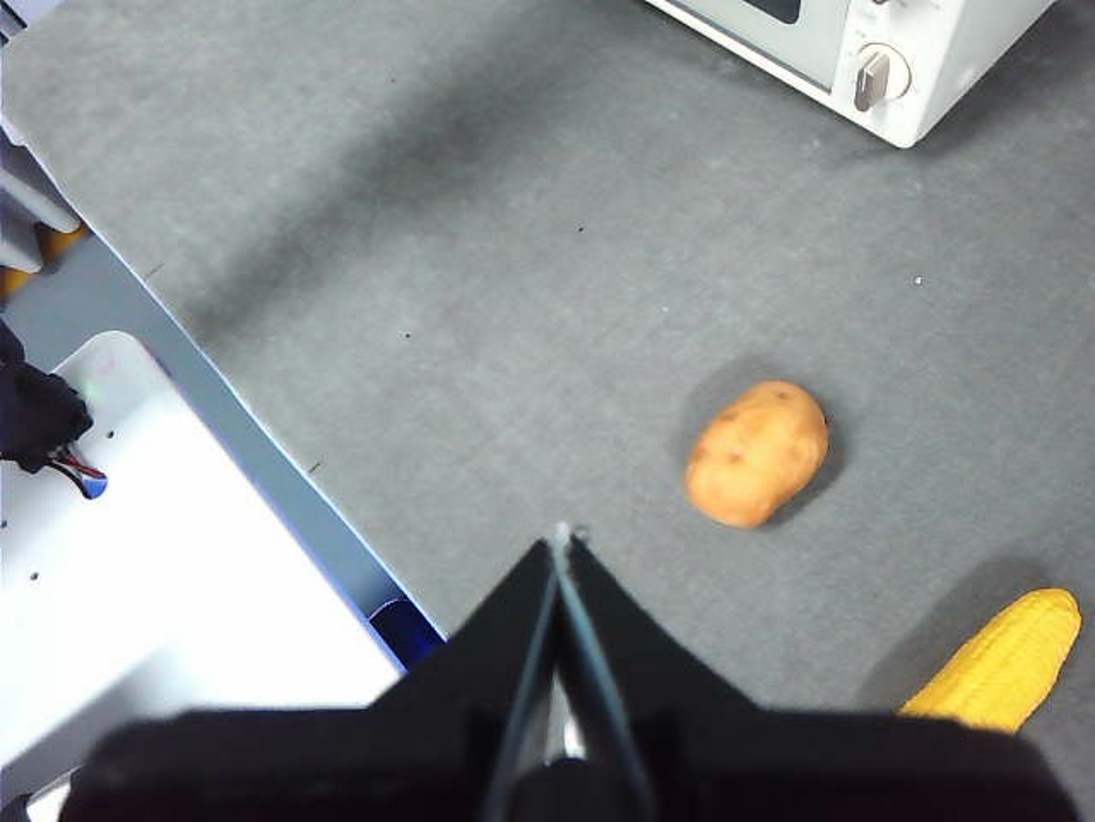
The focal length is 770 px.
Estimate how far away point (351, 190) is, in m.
0.594
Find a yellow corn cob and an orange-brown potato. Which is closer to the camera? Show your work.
Yellow corn cob: pixel (1001, 675), depth ≈ 37.3 cm
Orange-brown potato: pixel (762, 449), depth ≈ 41.7 cm
Compare the depths: 37.3 < 41.7
Closer to the camera: yellow corn cob
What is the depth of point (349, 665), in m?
0.468
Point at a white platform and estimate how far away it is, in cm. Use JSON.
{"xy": [161, 598], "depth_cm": 49.6}
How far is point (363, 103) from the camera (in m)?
0.624
